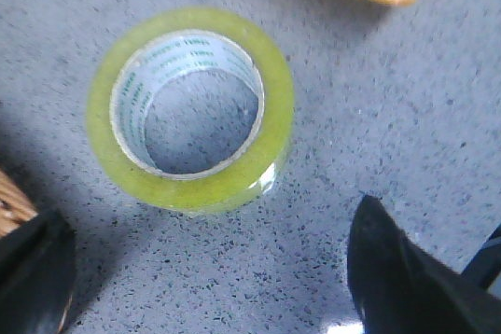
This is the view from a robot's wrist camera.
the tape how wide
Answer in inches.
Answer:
4.3 inches.
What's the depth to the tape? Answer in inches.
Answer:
10.0 inches.
